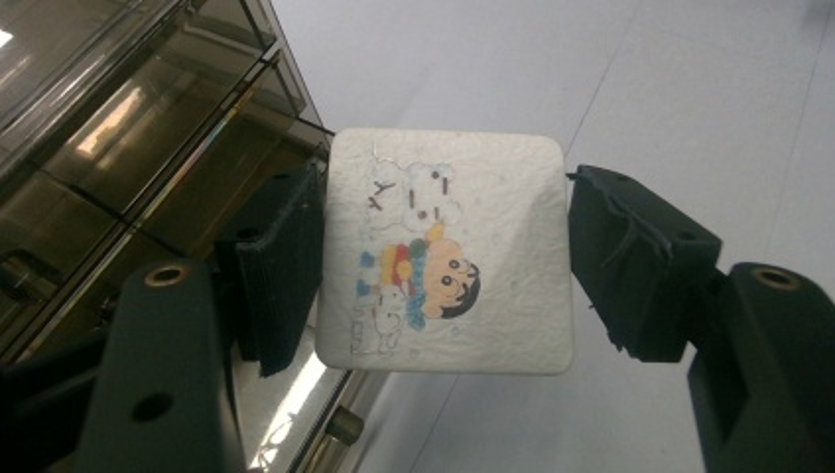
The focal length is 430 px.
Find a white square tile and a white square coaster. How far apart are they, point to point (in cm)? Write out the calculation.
White square tile: at (802, 251), depth ~ 17.4 cm
White square coaster: at (444, 292), depth ~ 9.3 cm
Offset across the image ~ 15.3 cm
Depth offset = 17.4 - 9.3 = 8.1 cm
Total distance = sqrt(offset across the image**2 + depth offset**2) = sqrt(15.3**2 + 8.1**2) = 17.3 cm
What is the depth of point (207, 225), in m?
0.16
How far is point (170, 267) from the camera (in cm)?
7.4
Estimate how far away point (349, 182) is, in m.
0.10
